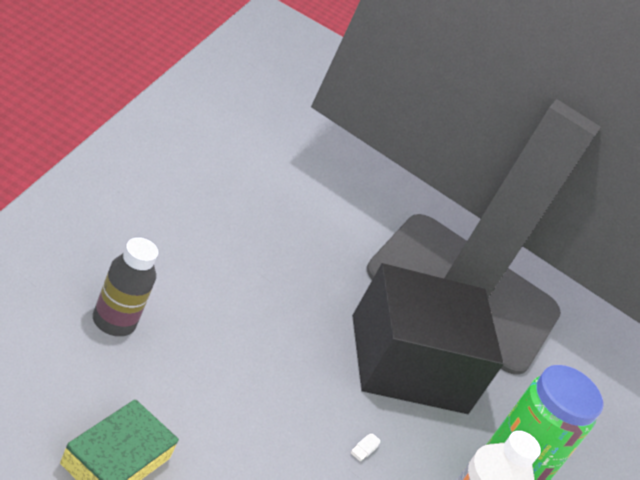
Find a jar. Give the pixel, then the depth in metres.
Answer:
(554, 416), 1.116 metres

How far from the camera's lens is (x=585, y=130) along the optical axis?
1245 mm

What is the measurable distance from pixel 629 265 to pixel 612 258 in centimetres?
2.0

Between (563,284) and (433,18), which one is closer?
(433,18)

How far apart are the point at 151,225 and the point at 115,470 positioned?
36.2 cm

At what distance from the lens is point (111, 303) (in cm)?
115.0

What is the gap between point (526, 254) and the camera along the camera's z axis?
1549 mm

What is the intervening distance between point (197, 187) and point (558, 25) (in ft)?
1.467

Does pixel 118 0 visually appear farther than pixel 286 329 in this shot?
Yes

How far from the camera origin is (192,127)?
1477 millimetres

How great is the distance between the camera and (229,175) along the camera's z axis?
1434 millimetres

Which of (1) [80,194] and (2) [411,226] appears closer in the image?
(1) [80,194]

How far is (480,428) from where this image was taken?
1275mm

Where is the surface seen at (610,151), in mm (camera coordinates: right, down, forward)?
(307, -93, 1271)

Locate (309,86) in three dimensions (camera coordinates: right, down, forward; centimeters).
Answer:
(-1.4, -21.0, 165.0)

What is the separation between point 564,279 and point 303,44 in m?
0.508

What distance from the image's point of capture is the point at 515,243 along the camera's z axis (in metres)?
1.341

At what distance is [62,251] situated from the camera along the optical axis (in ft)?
4.046

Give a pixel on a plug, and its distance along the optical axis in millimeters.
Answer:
[365, 447], 1179 millimeters
